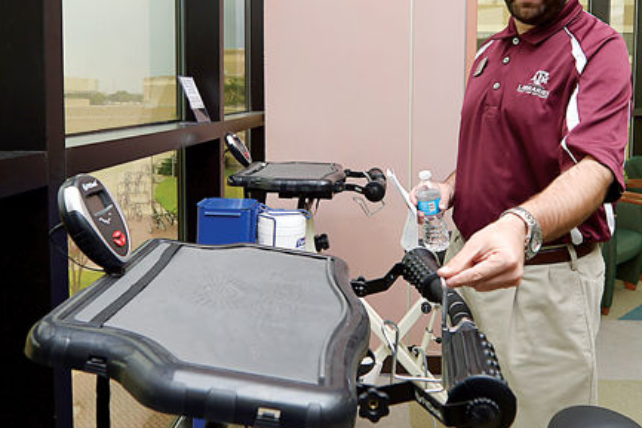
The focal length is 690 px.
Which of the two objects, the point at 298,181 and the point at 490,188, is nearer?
the point at 490,188

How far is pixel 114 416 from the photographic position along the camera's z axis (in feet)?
6.77

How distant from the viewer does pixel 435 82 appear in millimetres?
3236

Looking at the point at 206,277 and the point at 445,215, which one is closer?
the point at 206,277

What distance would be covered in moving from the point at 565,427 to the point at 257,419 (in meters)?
0.91

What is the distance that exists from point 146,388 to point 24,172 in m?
0.65

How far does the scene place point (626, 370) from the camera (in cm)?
383

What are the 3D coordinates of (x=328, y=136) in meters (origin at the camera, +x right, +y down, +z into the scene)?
(0.03, -0.37, 3.30)

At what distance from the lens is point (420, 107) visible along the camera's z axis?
3.26 metres

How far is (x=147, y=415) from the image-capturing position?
7.82 ft

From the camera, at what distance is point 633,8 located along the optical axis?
738 cm

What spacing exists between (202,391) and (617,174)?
4.09 feet

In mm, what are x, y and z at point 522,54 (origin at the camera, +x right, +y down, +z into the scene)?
(526, -420, 1804)

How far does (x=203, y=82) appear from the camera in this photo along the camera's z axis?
2605 millimetres

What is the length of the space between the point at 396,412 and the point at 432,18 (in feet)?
5.91

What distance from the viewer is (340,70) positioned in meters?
3.25

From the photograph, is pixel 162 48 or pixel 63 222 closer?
pixel 63 222

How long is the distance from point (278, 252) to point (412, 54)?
2419mm

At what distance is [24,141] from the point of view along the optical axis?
1.15 meters

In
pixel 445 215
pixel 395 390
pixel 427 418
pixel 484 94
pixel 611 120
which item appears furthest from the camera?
pixel 427 418

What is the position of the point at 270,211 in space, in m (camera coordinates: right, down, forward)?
(-0.16, -0.01, 2.15)

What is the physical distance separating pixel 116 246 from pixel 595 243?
132cm

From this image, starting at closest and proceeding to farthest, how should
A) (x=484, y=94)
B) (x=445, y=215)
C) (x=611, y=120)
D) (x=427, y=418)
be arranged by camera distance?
(x=611, y=120) < (x=484, y=94) < (x=445, y=215) < (x=427, y=418)
